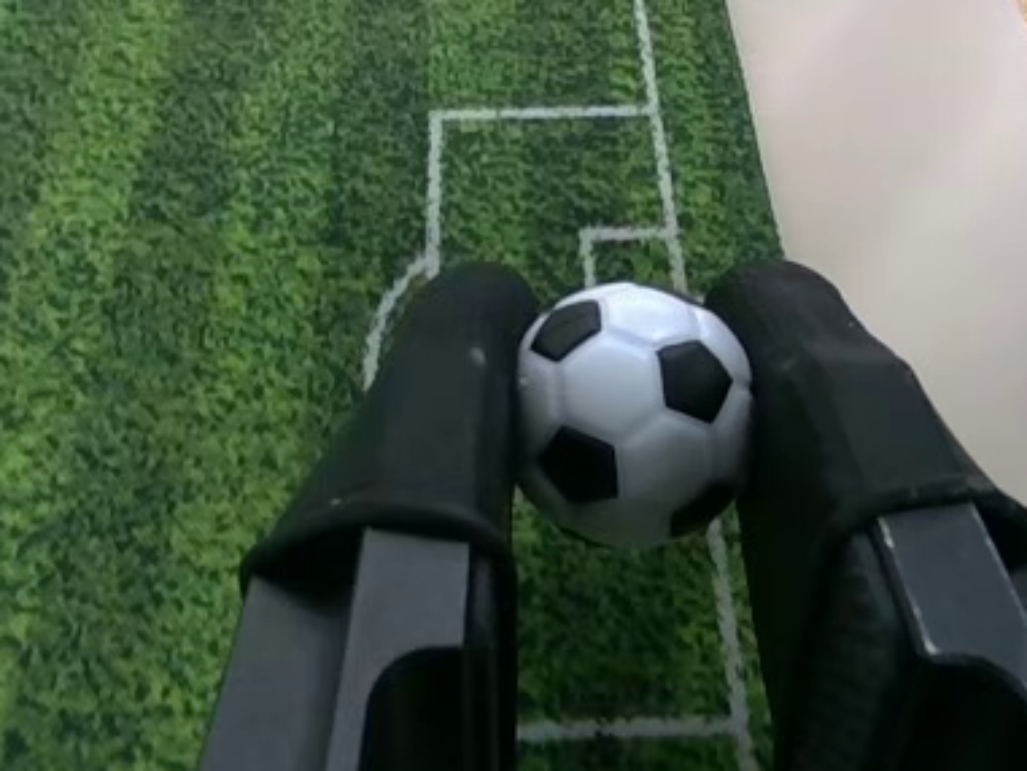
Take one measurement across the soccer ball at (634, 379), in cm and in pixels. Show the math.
True span: about 2.1 cm
Opposite edges: (634, 284), (634, 545)
Apparent span = 545 - 284 = 261 px
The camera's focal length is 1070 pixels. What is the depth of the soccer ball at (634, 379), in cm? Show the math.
Distance = focal length * true span / apparent span = 1070 * 2.1 / 261 = 8.6 cm
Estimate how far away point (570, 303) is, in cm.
8.9
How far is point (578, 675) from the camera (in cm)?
10.6
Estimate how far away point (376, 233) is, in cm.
14.0
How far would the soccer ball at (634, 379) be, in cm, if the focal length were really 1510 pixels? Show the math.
Distance = focal length * true span / apparent span = 1510 * 2.1 / 261 = 12.1 cm
